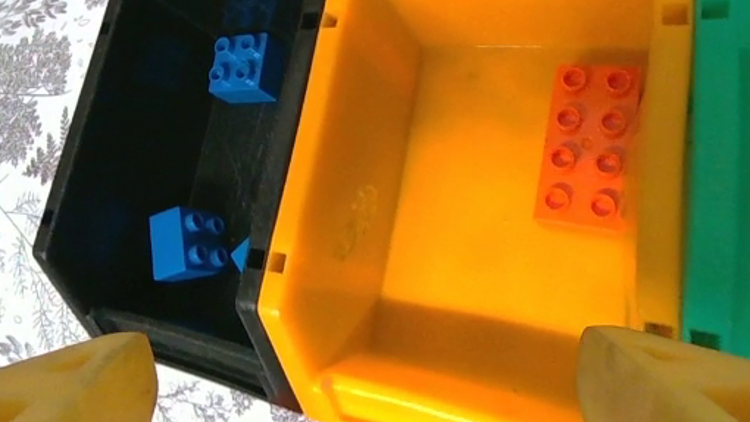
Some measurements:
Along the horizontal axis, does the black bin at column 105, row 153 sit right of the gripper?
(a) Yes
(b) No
(b) No
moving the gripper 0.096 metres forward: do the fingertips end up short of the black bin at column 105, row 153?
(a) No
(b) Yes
(b) Yes
